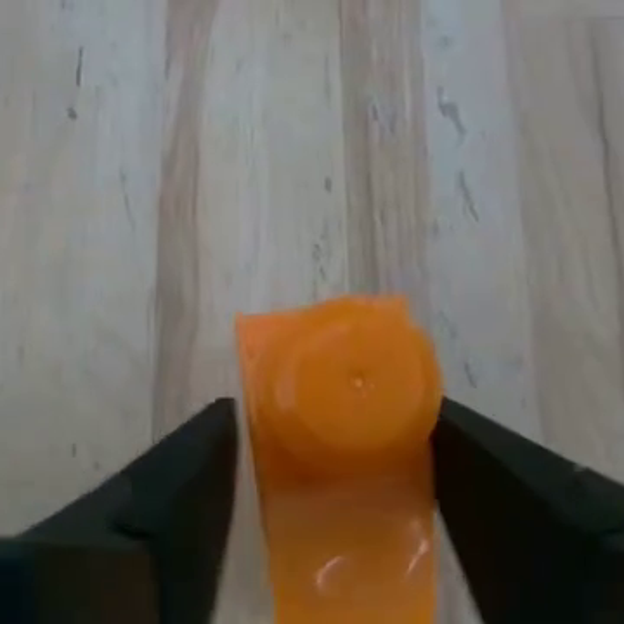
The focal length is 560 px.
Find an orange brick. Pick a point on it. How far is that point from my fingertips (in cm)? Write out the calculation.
Where the fingertips would meet: at (327, 415), depth ≈ 11.0 cm
Orange brick: at (340, 408), depth ≈ 8.2 cm
Forward = object depth − fingertip depth = 8.2 − 11.0 = -2.8 cm
Right of the fingertips ≈ -0.1 cm
Down from the fingertips ≈ -0.6 cm
Straight-line distance = √(forward² + right² + down²) = √((-2.8)² + (-0.1)² + (-0.6)²) = 2.9 cm
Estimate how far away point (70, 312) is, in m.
0.13
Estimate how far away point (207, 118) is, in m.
0.14
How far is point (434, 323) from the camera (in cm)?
13.8
